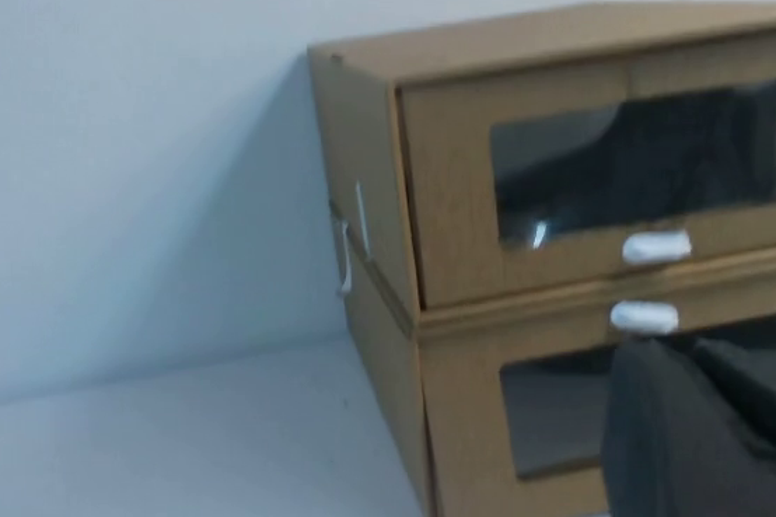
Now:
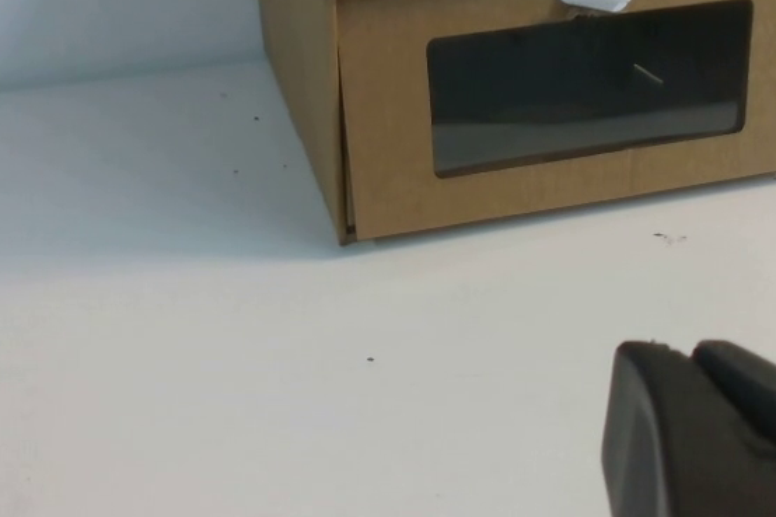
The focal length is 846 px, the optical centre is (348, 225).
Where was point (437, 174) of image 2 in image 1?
[519, 477]
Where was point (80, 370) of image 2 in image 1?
out of view
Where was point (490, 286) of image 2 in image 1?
out of view
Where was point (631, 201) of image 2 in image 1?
hidden
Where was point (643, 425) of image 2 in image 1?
on the gripper
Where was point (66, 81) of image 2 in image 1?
[174, 369]
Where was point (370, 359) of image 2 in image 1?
out of view
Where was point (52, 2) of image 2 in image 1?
[165, 304]
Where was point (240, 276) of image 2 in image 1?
out of view
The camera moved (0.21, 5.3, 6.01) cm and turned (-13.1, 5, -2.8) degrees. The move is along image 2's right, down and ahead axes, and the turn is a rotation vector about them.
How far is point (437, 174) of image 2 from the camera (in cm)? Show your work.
In image 1: (519, 477)
Lens distortion: small
Corrected for the turn = (519, 477) rotated by (13.1, -5, 2.8) degrees = (431, 280)
Parallax in y = 280 - 174 = 106 px
Pixels from centre = 280 - 225 = 55 px
Depth = (focal length * move down - pixels from centre * move ahead) / parallax = (846 * 5.3 - 55 * 6.01) / 106 = (4483.8 - 330.55) / 106 = 4153.25 / 106 = 39.2 cm
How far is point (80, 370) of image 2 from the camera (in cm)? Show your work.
In image 1: out of view, so can't triangulate
Depth: about 33.9 cm
